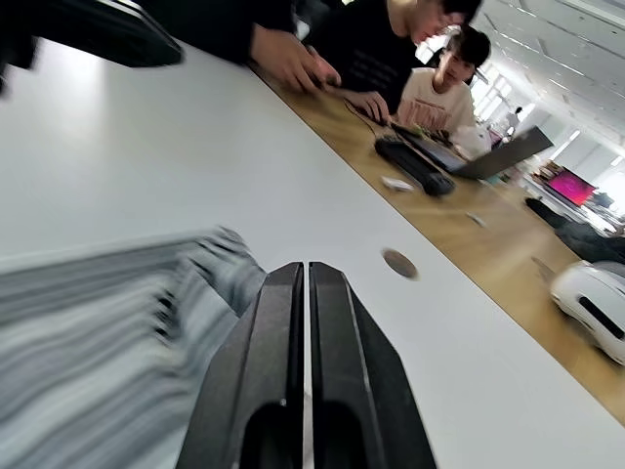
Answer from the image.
Question: is the point at (140, 262) nearer to camera compared to the point at (36, 436)
1: No 2: Yes
Answer: 1

Question: From this vantage point, how far off is the point at (121, 269)?
1: 15.7 inches 2: 7.3 inches
Answer: 2

Question: The point at (149, 303) or the point at (427, 201), farther from camera?
1: the point at (149, 303) 2: the point at (427, 201)
Answer: 2

Question: how far away is the point at (155, 328) from the camera in this shot
1: 24.3 inches 2: 6.5 inches 3: 12.6 inches
Answer: 2

Question: 2.4 inches — is the point at (117, 445) closer than that to the camera?
1: No 2: Yes
Answer: 1

